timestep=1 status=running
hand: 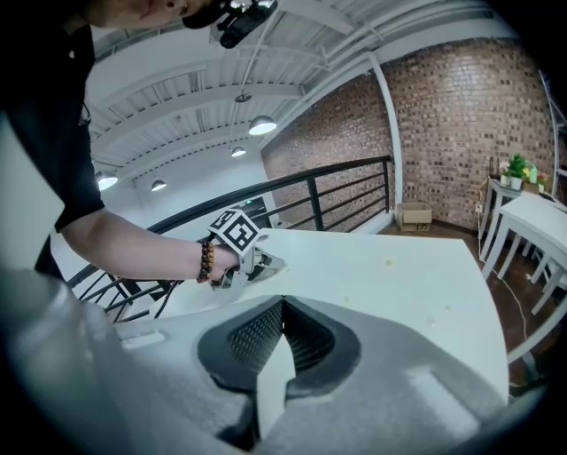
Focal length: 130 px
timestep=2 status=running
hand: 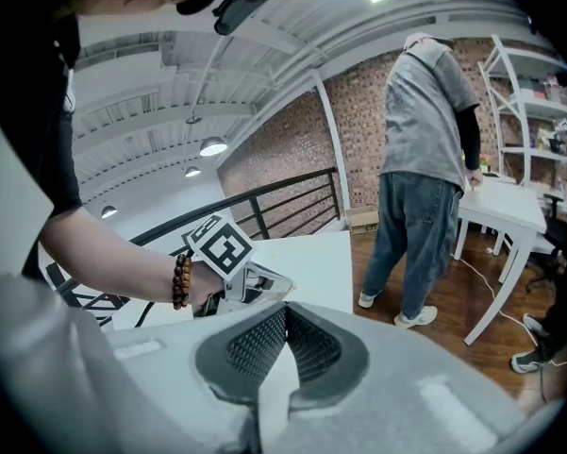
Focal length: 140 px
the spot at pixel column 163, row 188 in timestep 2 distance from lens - 14 ft
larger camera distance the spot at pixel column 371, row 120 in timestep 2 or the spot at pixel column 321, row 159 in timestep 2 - The spot at pixel column 321, row 159 in timestep 2
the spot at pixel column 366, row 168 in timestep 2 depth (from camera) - 6 ft
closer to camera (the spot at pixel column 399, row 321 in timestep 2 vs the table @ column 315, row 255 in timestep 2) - The table @ column 315, row 255 in timestep 2
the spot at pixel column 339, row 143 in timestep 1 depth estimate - 7 ft
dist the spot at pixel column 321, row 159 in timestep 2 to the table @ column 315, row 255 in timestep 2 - 8 ft
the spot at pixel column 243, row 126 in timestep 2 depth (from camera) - 11 ft
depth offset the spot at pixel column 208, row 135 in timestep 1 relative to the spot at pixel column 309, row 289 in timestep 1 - 9 ft
